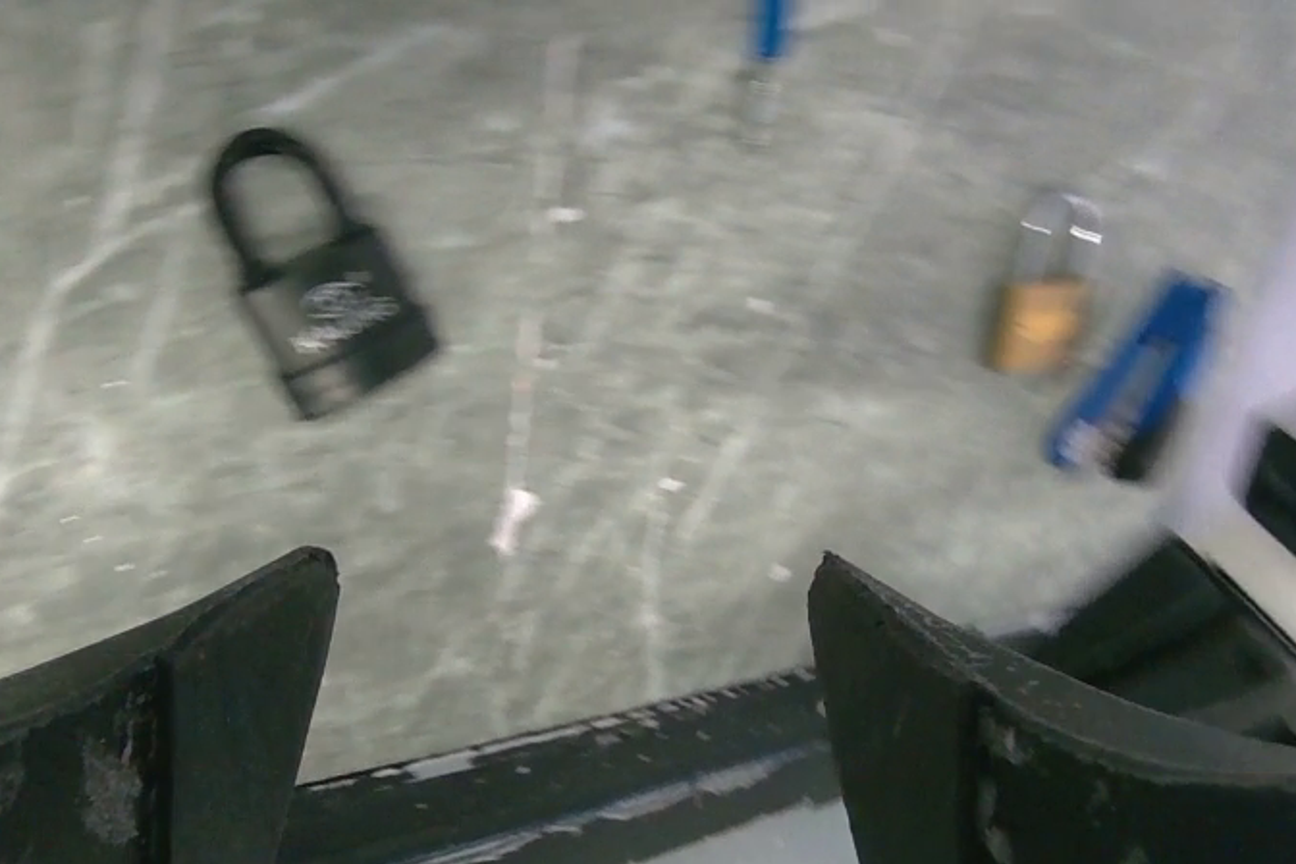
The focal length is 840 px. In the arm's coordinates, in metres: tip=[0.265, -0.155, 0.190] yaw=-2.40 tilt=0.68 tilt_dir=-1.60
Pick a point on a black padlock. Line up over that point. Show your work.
Black padlock: pixel (338, 317)
Where the gripper would land: (352, 347)
Error right in the image: about -0.004 m
Error up in the image: about 0.010 m
Image right, in the arm's axes = (cos(yaw), sin(yaw)) = (cos(-2.40), sin(-2.40)) = (-0.737, -0.675)
Image up, in the arm's axes = (-sin(yaw), cos(yaw)) = (0.675, -0.737)
Move = error right * image right + error up * image up = -0.004 * (-0.737, -0.675) + 0.010 * (0.675, -0.737) = (0.010, -0.005) m
New position = tip + move = (0.265, -0.155) + (0.010, -0.005) = (0.275, -0.160) m
Length of the move = sqrt(0.010^2 + (-0.005)^2) = 0.011 m
Lined up already (within 0.02 m)? 0.011 < 0.02, so yes
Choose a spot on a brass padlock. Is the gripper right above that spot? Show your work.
Brass padlock: pixel (1048, 290)
Where the gripper would land: (352, 347)
Error right in the image: about 0.392 m
Error up in the image: about -0.019 m (measured in the arm's xy plane; from this camera angle, the point appears above the landing spot)
Image right, in the arm's axes = (cos(yaw), sin(yaw)) = (cos(-2.40), sin(-2.40)) = (-0.737, -0.675)
Image up, in the arm's axes = (-sin(yaw), cos(yaw)) = (0.675, -0.737)
Move = error right * image right + error up * image up = 0.392 * (-0.737, -0.675) + (-0.019) * (0.675, -0.737) = (-0.302, -0.251) m
New position = tip + move = (0.265, -0.155) + (-0.302, -0.251) = (-0.037, -0.406) m
Length of the move = sqrt((-0.302)^2 + (-0.251)^2) = 0.393 m
Lined up (within 0.02 m)? 0.393 >= 0.02, so no
